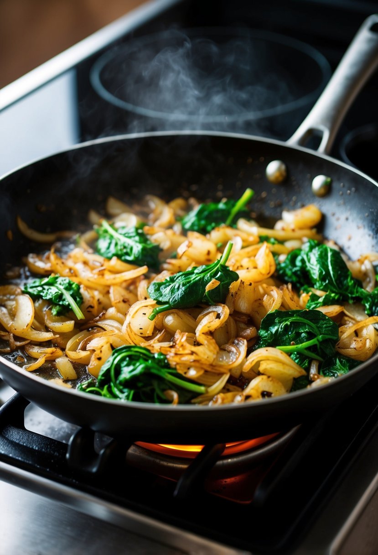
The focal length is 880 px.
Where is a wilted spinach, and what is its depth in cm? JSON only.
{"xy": [139, 377], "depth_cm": 55.0}
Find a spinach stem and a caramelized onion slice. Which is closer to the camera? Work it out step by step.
Spinach stem: pixel (305, 346), depth: about 59.6 cm
Caramelized onion slice: pixel (40, 234), depth: about 75.7 cm
Compare the depths: 59.6 < 75.7
Answer: spinach stem
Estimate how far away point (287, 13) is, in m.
1.071
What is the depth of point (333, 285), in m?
0.675
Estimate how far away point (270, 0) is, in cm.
107.9
